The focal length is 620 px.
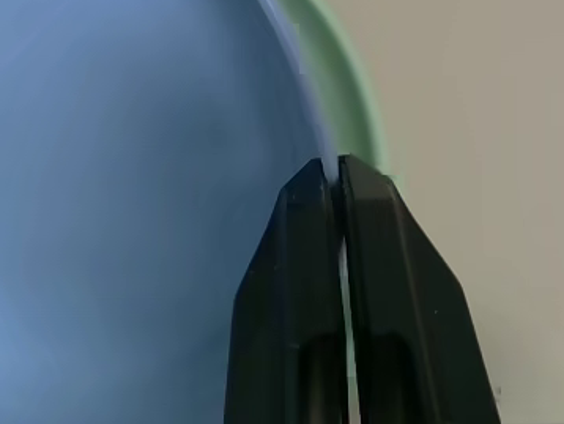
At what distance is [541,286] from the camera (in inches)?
6.73

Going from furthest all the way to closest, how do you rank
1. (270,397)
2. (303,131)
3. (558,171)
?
(558,171) > (303,131) > (270,397)

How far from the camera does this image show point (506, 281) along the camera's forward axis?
0.174 meters

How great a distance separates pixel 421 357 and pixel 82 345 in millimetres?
132

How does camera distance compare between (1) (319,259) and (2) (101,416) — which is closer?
(1) (319,259)

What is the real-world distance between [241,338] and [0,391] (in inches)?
5.29

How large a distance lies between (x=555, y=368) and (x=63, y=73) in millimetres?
153

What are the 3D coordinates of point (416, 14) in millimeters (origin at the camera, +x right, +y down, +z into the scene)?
(42, -60, 185)

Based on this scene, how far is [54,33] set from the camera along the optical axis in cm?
15.4

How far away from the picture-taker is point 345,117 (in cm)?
17.7

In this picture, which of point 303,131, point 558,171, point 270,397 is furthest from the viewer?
point 558,171

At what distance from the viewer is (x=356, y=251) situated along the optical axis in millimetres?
100

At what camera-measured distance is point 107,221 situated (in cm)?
17.2

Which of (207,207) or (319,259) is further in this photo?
(207,207)

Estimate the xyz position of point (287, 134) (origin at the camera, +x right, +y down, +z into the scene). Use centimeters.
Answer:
(0.1, -1.8, 14.3)

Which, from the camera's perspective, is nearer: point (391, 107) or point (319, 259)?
point (319, 259)

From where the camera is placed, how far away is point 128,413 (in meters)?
0.182

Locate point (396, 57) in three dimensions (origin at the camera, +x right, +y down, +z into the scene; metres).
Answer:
(0.035, -0.047, 0.186)

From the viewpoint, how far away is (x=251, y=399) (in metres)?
0.082

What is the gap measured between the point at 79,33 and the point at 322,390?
0.111 m

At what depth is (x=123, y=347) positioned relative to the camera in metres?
0.184

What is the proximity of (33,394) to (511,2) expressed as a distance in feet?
0.604
